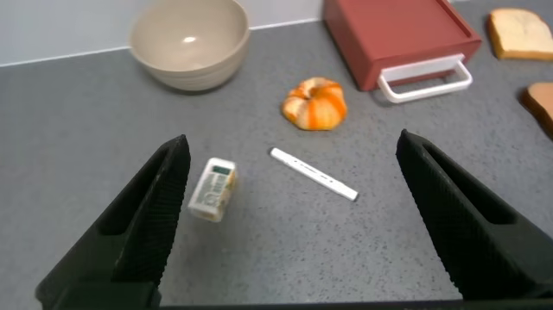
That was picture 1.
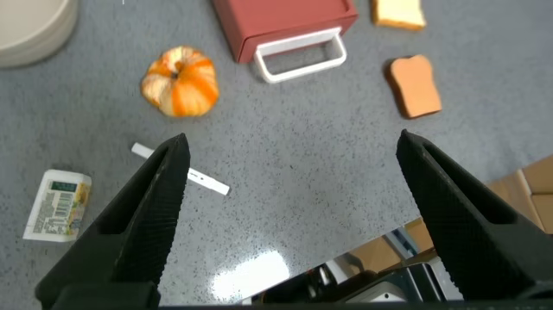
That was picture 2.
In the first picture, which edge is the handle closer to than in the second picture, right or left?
right
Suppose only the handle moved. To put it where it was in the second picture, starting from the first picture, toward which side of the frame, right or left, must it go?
left
